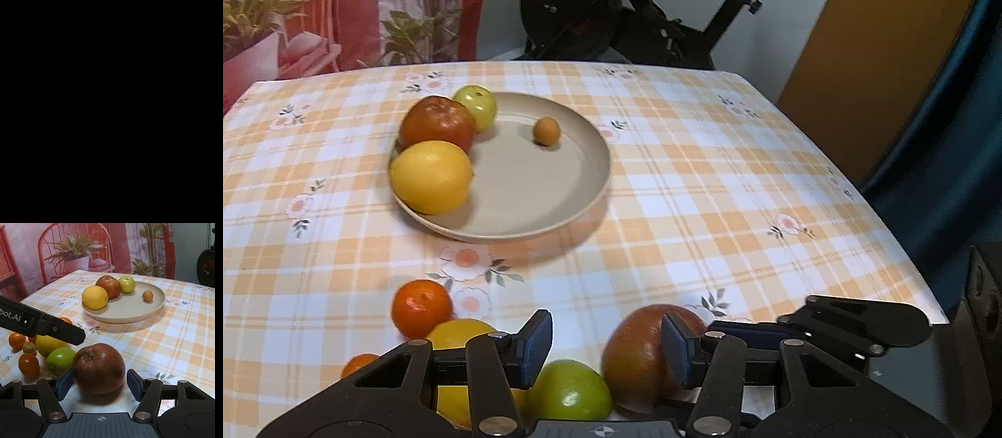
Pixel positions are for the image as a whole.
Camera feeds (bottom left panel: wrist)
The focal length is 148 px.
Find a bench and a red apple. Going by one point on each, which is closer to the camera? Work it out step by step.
Bench: at (195, 338), depth: about 22.1 cm
Red apple: at (99, 367), depth: about 12.8 cm
Comparison: 12.8 < 22.1
Closer: red apple
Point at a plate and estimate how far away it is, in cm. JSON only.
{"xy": [146, 316], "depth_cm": 26.7}
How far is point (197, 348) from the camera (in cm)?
20.4
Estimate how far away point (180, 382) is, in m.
0.085
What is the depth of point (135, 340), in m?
0.248
